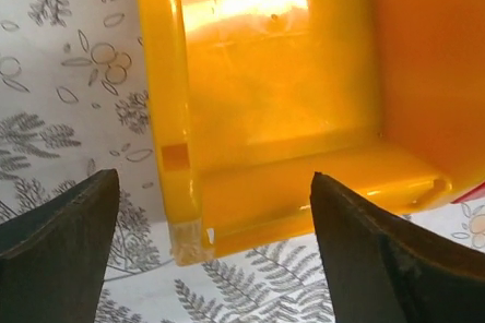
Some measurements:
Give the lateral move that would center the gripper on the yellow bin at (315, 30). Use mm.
The left/right displacement of the yellow bin at (315, 30) relative to the tool tip is 44 mm right.
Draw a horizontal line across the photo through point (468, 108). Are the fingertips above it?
No.
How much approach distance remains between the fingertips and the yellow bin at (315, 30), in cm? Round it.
The forward distance from the fingertips along the gripper's pointing direction to the yellow bin at (315, 30) is 8 cm.
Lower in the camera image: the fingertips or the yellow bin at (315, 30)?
The fingertips are lower in the camera image.
